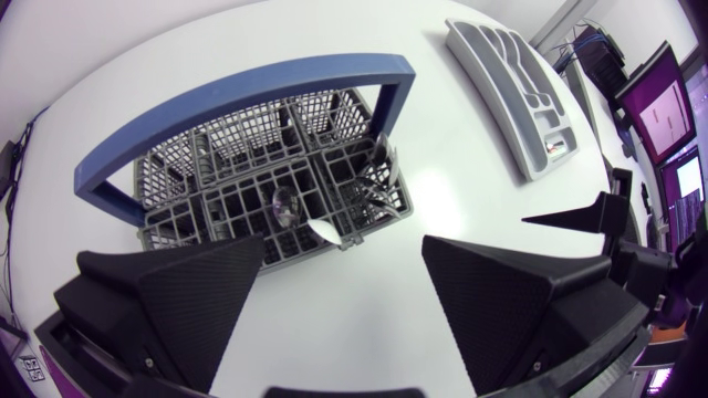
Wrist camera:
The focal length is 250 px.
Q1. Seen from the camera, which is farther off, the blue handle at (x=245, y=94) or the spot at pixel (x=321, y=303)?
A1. the spot at pixel (x=321, y=303)

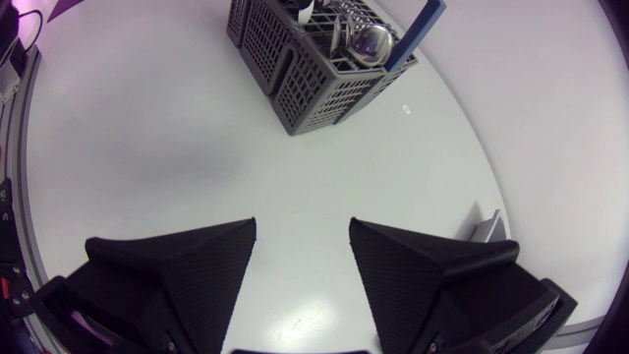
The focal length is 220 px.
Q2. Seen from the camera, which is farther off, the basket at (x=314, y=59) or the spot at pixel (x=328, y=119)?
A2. the spot at pixel (x=328, y=119)

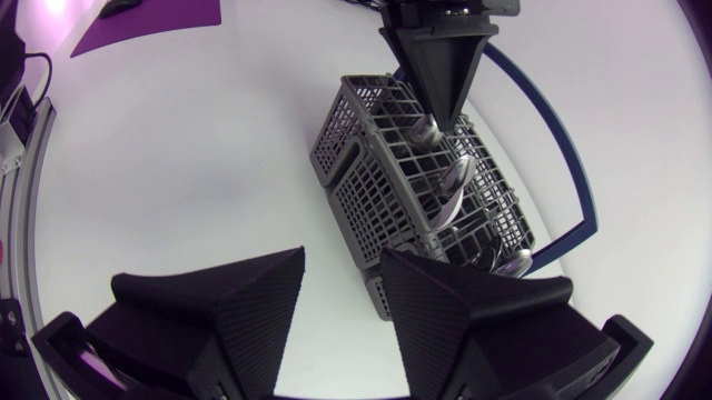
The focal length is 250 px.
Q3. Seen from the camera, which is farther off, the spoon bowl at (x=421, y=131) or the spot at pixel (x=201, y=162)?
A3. the spot at pixel (x=201, y=162)

